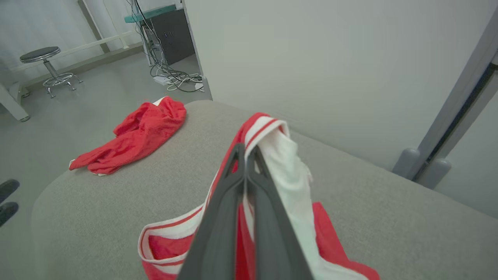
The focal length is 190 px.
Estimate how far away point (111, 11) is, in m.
2.01
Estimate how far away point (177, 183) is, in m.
0.35
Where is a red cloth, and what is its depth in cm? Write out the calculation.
Pixel: (151, 125)
Edges: (93, 172), (179, 101)
Apparent span = √((179 - 93)² + (172 - 101)²) = 112 px
Physical span ≈ 26.0 cm
Depth = focal length · physical span / apparent span = 190 · 26.0 / 112 = 44.1 cm
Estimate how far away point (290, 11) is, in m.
0.55
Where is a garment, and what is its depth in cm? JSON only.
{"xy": [166, 236], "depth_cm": 27.1}
